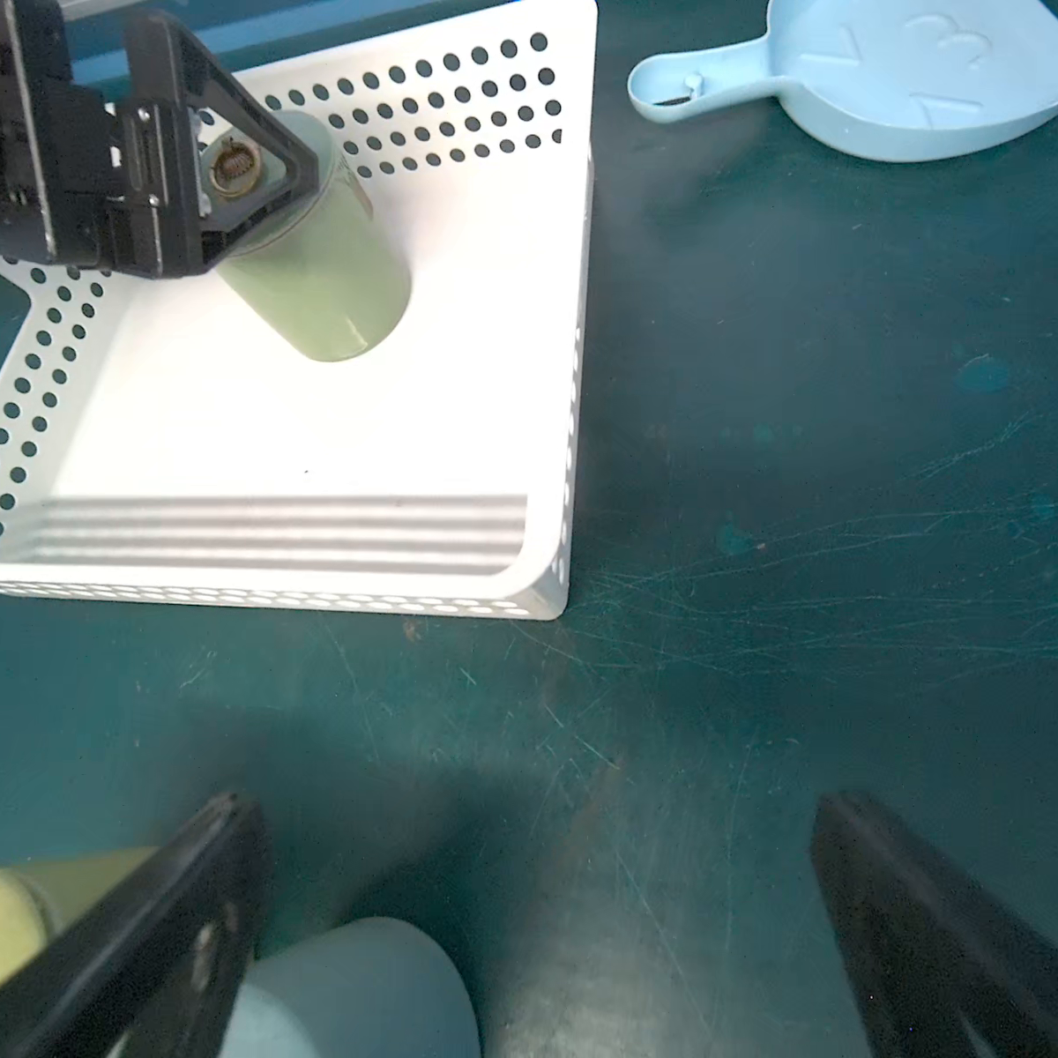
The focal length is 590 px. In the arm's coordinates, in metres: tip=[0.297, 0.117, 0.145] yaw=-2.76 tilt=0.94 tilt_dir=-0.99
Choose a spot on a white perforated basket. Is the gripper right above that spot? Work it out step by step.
White perforated basket: at (167, 460)
Going straight down, the gripper lands at: (639, 828)
Error right in the picture ≈ -0.252 m
Error up in the picture ≈ 0.170 m
Picture right, in the arm's axes = (cos(yaw), sin(yaw)) = (cos(-2.76), sin(-2.76)) = (-0.928, -0.372)
Picture up, in the arm's axes = (-sin(yaw), cos(yaw)) = (0.372, -0.928)
Move = error right × picture right + error up × picture up = -0.252 × (-0.928, -0.372) + 0.170 × (0.372, -0.928) = (0.297, -0.064) m
Target = tip + move = (0.297, 0.117) + (0.297, -0.064) = (0.594, 0.053) m
Length of the move = √(0.297² + (-0.064)²) = 0.304 m
Lined up (within 0.02 m)? 0.304 ≥ 0.02, so no
